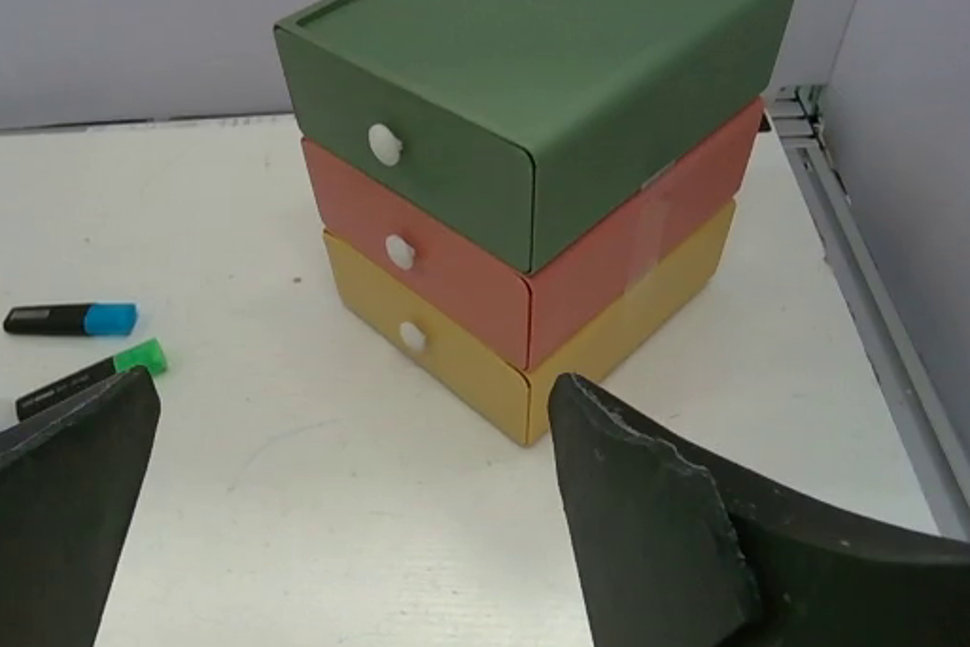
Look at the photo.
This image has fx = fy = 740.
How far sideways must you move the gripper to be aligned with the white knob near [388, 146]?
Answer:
right: 0.8cm
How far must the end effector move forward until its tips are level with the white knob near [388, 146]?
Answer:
20.7cm
